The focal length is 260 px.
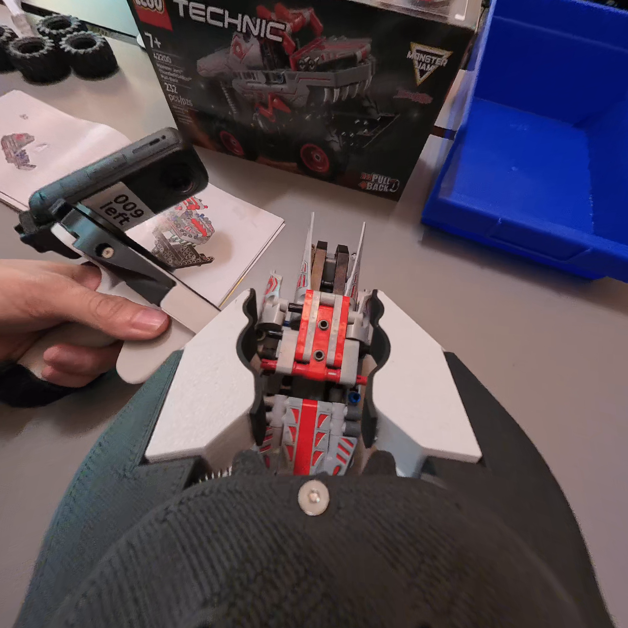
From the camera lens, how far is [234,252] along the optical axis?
258mm

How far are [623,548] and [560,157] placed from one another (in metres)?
0.412

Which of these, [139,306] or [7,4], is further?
[7,4]

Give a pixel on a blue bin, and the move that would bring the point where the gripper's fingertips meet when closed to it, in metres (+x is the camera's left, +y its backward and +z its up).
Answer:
[526,170], offset (-0.266, -0.176, 0.165)

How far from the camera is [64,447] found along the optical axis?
187 millimetres

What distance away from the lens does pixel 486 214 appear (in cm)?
23.3

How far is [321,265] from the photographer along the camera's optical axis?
0.559 feet

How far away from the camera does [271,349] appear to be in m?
0.139

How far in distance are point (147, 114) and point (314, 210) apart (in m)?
0.251

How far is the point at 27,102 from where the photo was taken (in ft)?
1.041

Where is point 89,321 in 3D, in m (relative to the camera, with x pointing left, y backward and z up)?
(0.116, -0.136, -0.004)

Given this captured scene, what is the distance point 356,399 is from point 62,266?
191 mm

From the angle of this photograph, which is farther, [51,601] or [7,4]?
[7,4]

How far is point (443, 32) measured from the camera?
0.174 metres

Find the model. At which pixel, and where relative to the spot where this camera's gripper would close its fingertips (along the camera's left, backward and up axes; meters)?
(316, 340), offset (-0.001, 0.018, -0.028)

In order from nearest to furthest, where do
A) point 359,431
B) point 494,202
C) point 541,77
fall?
point 359,431
point 494,202
point 541,77

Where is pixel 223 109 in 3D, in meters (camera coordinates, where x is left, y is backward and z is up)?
(0.090, -0.262, 0.203)

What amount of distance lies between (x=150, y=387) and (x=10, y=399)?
15.4 cm

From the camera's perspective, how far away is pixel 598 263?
23.4 centimetres

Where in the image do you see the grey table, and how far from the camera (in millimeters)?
[476,340], 239 millimeters
